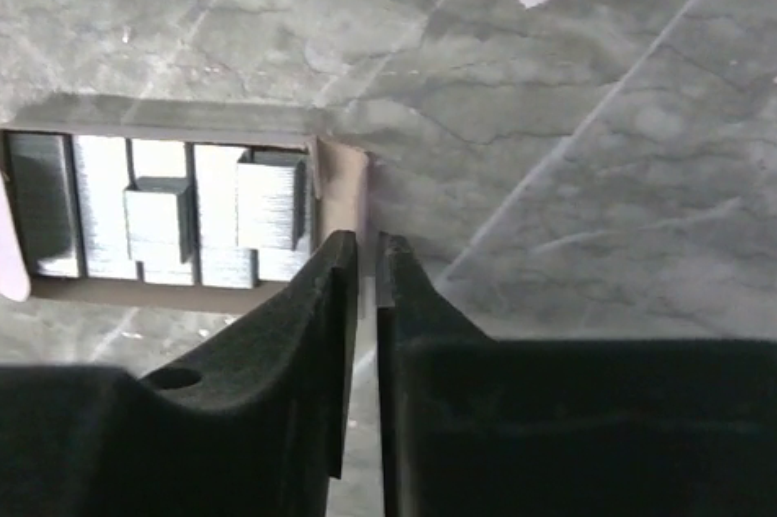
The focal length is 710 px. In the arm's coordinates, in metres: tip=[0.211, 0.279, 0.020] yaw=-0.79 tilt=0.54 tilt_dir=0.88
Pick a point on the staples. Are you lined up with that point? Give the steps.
Staples: at (164, 204)
Going straight down, the gripper lands at: (372, 232)
Offset right in the image ≈ -0.045 m
Offset up in the image ≈ 0.008 m
Image right, in the arm's axes = (cos(yaw), sin(yaw)) = (cos(-0.79), sin(-0.79)) = (0.704, -0.710)
Image up, in the arm's axes = (-sin(yaw), cos(yaw)) = (0.710, 0.704)
Move = offset right × image right + offset up × image up = -0.045 × (0.704, -0.710) + 0.008 × (0.710, 0.704) = (-0.026, 0.038) m
Target = tip + move = (0.211, 0.279) + (-0.026, 0.038) = (0.185, 0.317) m
Length of the move = √((-0.026)² + 0.038²) = 0.046 m
Lined up (within 0.02 m)? 0.046 ≥ 0.02, so no
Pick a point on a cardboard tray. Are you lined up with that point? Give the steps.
Cardboard tray: at (338, 185)
Going straight down, the gripper lands at: (372, 232)
Offset right in the image ≈ -0.006 m
Offset up in the image ≈ 0.012 m
Image right, in the arm's axes = (cos(yaw), sin(yaw)) = (cos(-0.79), sin(-0.79)) = (0.704, -0.710)
Image up, in the arm's axes = (-sin(yaw), cos(yaw)) = (0.710, 0.704)
Move = offset right × image right + offset up × image up = -0.006 × (0.704, -0.710) + 0.012 × (0.710, 0.704) = (0.004, 0.013) m
Target = tip + move = (0.211, 0.279) + (0.004, 0.013) = (0.215, 0.292) m
Length of the move = √(0.004² + 0.013²) = 0.014 m
Lined up (within 0.02 m)? 0.014 < 0.02, so yes
